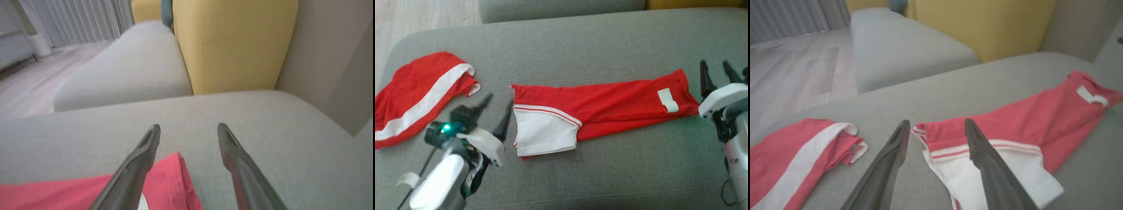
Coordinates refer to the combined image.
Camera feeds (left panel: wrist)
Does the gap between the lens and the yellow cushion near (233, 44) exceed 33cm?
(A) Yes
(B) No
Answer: A
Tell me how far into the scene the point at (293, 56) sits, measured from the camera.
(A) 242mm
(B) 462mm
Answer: B
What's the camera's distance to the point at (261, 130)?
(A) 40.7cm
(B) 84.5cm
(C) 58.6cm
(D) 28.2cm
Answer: D
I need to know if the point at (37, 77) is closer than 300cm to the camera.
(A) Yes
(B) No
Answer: A
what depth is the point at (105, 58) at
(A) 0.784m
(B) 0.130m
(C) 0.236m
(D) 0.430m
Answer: A
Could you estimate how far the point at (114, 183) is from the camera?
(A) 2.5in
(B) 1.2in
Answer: A
